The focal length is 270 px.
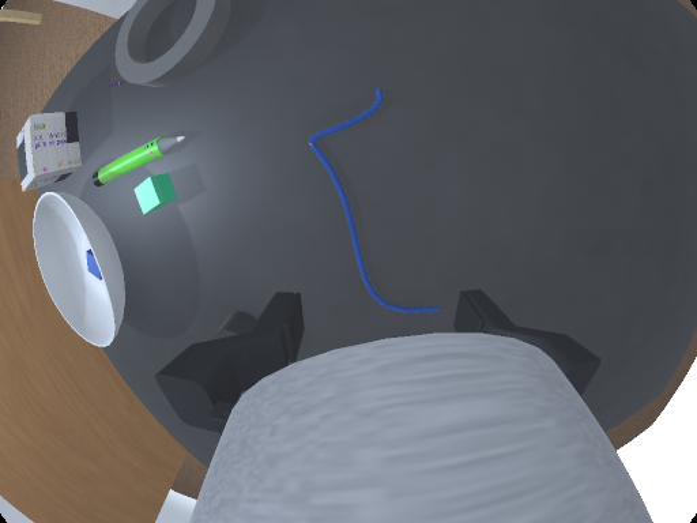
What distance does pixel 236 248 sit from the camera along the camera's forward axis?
0.205 metres

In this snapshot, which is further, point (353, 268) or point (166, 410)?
point (166, 410)

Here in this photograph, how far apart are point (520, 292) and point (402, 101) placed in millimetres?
184

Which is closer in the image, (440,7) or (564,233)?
(440,7)

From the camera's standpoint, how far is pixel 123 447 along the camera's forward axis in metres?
0.385

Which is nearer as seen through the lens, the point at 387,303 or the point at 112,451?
the point at 387,303

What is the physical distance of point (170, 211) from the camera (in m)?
0.196

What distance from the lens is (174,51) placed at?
0.401 feet

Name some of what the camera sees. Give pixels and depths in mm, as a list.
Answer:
- marker (135, 158): 162 mm
- block (155, 192): 166 mm
- bowl (71, 266): 215 mm

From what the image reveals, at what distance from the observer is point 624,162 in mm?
144

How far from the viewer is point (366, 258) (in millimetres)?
200

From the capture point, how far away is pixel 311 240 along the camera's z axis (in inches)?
7.79

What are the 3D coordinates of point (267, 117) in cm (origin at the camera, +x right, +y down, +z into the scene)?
(-5.7, -10.2, 16.5)

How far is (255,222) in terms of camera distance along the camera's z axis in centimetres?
19.5

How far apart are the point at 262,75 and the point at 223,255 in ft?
0.478

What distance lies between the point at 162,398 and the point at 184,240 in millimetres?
300

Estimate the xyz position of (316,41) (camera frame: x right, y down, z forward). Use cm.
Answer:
(-2.2, -15.3, 14.1)

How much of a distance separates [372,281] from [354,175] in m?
0.082
